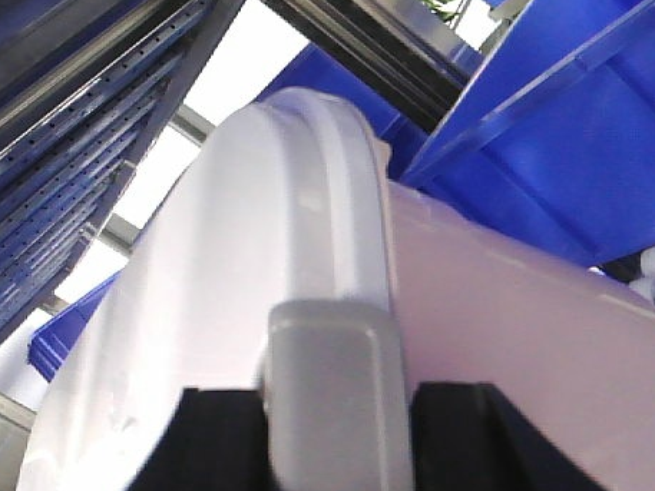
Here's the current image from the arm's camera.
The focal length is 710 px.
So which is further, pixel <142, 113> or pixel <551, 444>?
pixel <142, 113>
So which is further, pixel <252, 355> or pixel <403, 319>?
pixel <403, 319>
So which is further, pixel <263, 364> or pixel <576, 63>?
pixel <576, 63>
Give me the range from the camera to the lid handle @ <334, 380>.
97 mm
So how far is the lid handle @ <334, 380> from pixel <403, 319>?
65 mm
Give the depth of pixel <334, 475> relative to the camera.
90 mm
